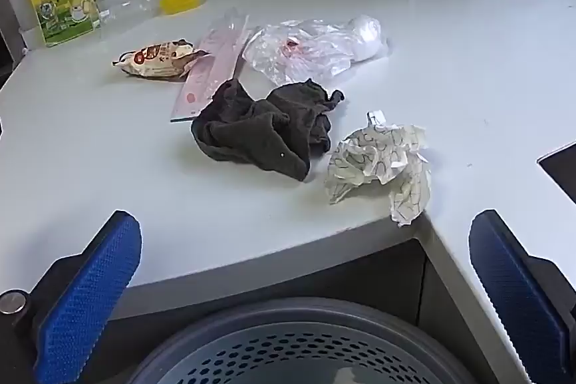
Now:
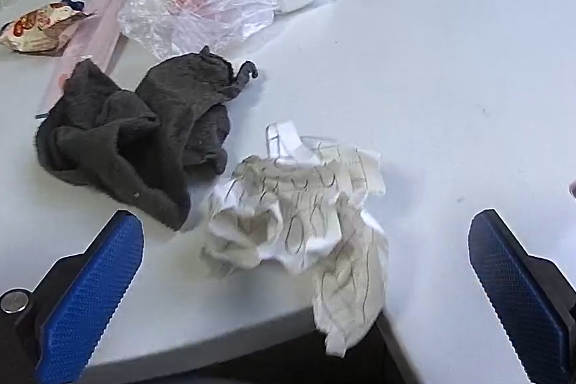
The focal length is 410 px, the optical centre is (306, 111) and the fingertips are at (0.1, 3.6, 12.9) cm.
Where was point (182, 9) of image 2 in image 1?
[292, 54]
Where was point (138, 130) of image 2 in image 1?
[280, 121]
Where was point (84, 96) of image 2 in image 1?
[234, 101]
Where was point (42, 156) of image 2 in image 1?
[197, 140]
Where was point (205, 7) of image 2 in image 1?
[307, 54]
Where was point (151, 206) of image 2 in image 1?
[290, 165]
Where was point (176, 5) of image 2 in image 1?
[288, 51]
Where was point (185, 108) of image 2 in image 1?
[308, 110]
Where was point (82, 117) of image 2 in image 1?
[229, 115]
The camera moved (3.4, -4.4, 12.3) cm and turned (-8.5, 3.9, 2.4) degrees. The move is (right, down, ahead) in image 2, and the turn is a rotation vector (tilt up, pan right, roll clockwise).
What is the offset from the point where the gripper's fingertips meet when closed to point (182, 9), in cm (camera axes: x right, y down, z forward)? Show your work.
Match in image 1: (292, 54)
Lens distortion: too large to triangulate
Depth by eye ≈ 23.5 cm
Right of the camera ≈ -7.5 cm
Down from the camera ≈ -6.2 cm
Offset = (right, down, depth) - fingertips = (-7.5, -6.2, 23.5) - (0.1, 3.6, 12.9) = (-7.6, -9.8, 10.6) cm
Between the fingers? no
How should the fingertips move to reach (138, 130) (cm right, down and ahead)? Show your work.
Match in image 1: (280, 121)
Lens distortion: too large to triangulate
Depth by eye ≈ 16.9 cm
Right of the camera ≈ -7.4 cm
Down from the camera ≈ 0.8 cm
Offset = (right, down, depth) - fingertips = (-7.4, 0.8, 16.9) - (0.1, 3.6, 12.9) = (-7.5, -2.8, 4.0) cm
Between the fingers? no
